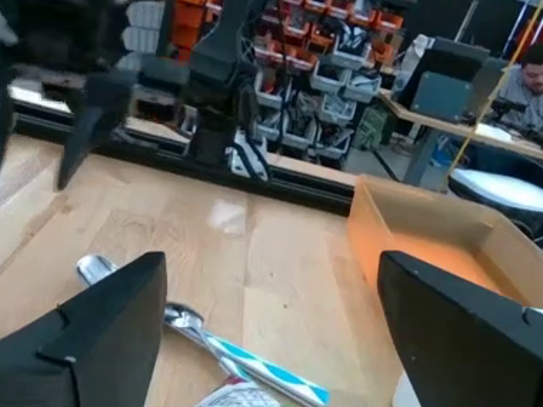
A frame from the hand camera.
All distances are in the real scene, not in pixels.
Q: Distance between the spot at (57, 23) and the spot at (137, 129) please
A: Around 36.8 centimetres.
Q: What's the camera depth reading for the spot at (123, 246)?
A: Around 40.6 centimetres.
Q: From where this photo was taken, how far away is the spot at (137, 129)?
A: Around 64.7 centimetres.
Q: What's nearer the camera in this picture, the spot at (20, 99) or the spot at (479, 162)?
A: The spot at (20, 99).
